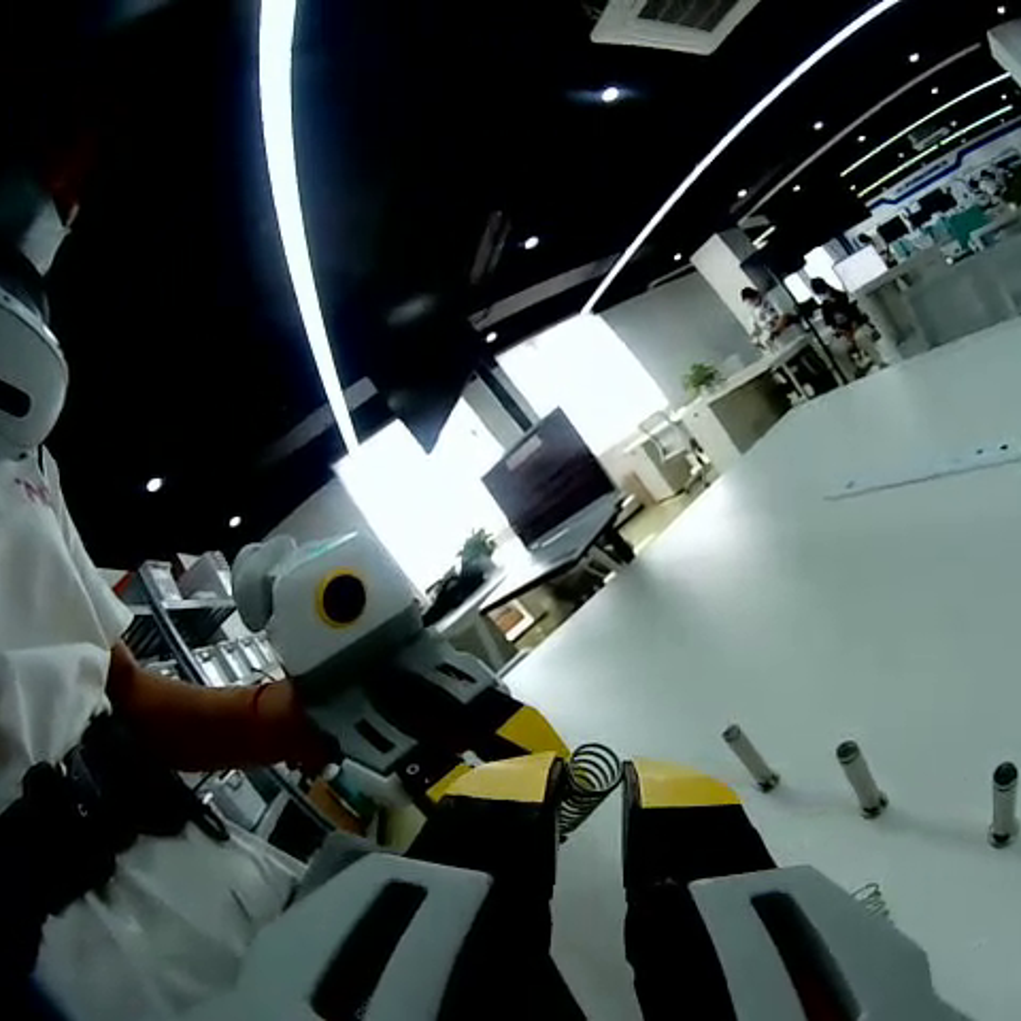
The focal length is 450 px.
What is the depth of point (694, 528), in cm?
82.2
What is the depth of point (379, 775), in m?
0.147
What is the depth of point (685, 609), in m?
0.556
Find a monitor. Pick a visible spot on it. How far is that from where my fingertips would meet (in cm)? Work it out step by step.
Where the fingertips would meet: pixel (590, 750), depth ≈ 12.5 cm
Monitor: pixel (549, 477), depth ≈ 103.6 cm
Forward = object depth − fingertip depth = 103.6 − 12.5 = 91.1 cm
Right of the fingertips ≈ -6.7 cm
Down from the fingertips ≈ -21.6 cm
Straight-line distance = √(forward² + right² + down²) = √(91.1² + (-6.7)² + (-21.6)²) = 93.9 cm
